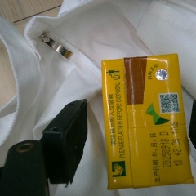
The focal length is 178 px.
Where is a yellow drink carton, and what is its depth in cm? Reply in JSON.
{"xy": [146, 122], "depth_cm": 8.4}
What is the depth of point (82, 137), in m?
0.09
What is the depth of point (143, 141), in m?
0.08
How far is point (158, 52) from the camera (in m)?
0.19
